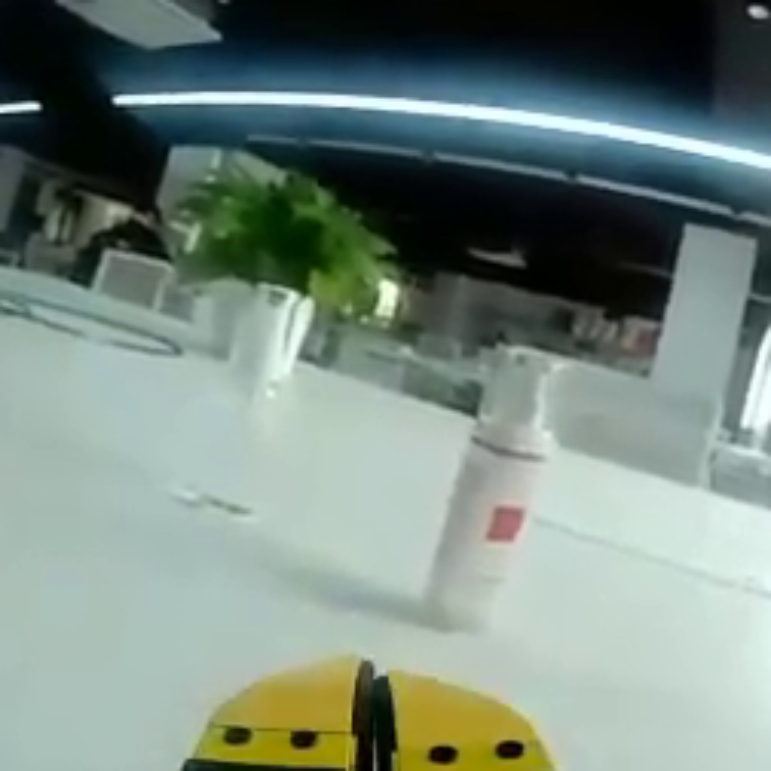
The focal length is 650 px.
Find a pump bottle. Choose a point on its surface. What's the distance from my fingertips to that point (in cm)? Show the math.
Where the fingertips would meet: pixel (446, 622), depth: about 12.8 cm
Pump bottle: pixel (487, 487), depth: about 25.9 cm
Forward = object depth - fingertip depth = 25.9 - 12.8 = 13.1 cm
Right of the fingertips: about 2.7 cm
Down from the fingertips: about -0.2 cm
Straight-line distance = sqrt(forward^2 + right^2 + down^2) = sqrt(13.1^2 + 2.7^2 + (-0.2)^2) = 13.4 cm
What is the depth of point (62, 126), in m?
4.71
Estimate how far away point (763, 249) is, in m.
4.83
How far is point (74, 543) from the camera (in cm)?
23.4
